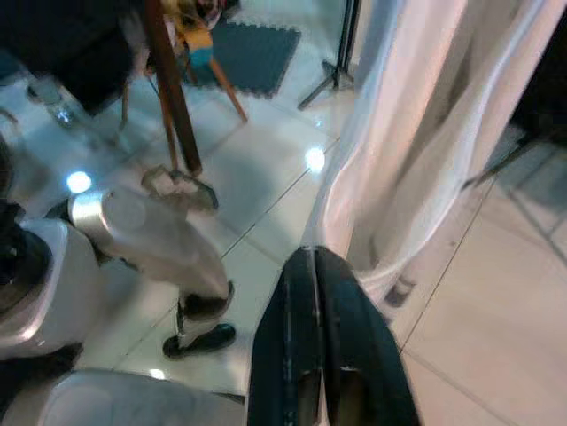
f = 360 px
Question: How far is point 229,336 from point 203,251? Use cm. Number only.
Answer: 42.5

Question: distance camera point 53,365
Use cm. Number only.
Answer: 30.8

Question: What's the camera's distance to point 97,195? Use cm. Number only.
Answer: 39.9

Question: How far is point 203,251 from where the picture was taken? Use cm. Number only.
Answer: 52.5

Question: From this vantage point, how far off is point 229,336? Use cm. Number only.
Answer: 86.9

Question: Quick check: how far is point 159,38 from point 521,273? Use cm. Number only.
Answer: 108.9

